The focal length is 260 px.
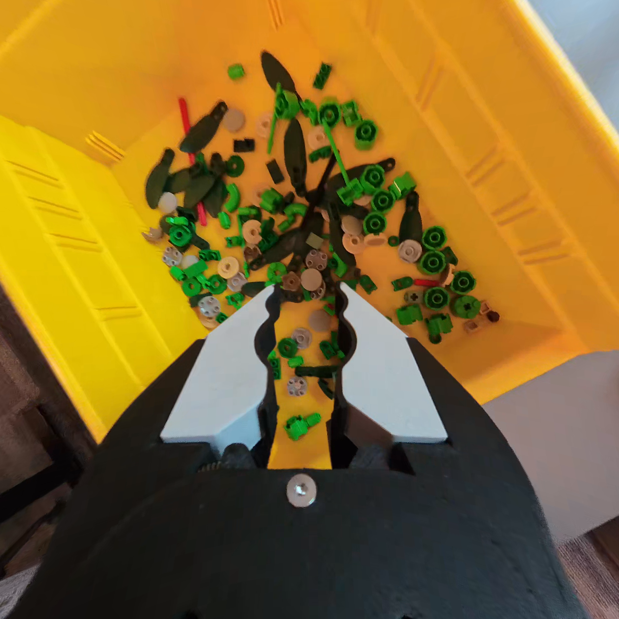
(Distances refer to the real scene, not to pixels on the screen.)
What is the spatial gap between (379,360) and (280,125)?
0.189m

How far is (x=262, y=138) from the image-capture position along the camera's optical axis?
190 mm

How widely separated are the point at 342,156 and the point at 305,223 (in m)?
0.055

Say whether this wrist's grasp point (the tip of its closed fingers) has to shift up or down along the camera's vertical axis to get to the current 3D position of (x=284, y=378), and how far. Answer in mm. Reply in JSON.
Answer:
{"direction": "down", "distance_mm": 68}

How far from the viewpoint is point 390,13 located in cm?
11.8

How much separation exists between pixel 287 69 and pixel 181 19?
6.9 centimetres

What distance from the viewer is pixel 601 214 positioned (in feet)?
0.298

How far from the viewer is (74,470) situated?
1.045 metres

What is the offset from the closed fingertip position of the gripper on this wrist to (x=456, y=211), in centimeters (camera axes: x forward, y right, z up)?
(0.1, 8.7, 4.4)

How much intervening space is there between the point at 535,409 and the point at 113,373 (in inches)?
10.26

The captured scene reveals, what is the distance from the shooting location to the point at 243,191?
196 millimetres

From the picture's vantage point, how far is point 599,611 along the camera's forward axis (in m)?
0.817

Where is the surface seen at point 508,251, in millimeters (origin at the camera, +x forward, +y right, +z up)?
(135, 104, 30)

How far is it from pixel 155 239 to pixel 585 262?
0.825ft

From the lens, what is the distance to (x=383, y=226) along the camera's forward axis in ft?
0.579

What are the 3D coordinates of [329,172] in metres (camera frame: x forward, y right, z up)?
(0.182, 0.014, 0.096)

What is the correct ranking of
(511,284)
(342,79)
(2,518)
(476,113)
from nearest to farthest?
(476,113)
(511,284)
(342,79)
(2,518)

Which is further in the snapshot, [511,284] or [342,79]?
[342,79]

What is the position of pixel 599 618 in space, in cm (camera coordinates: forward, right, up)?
(81.6, 91.1, -97.2)

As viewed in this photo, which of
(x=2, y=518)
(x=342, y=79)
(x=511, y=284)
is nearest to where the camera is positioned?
(x=511, y=284)

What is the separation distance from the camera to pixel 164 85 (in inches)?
7.20

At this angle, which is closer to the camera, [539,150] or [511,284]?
[539,150]

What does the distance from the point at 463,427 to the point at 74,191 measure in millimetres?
237

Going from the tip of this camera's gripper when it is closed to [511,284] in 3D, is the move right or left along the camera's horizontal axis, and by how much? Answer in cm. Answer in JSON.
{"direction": "right", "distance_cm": 11.5}

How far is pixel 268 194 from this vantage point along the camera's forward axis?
17.9 centimetres

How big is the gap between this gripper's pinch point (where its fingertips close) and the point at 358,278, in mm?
49

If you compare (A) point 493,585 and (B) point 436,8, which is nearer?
(A) point 493,585
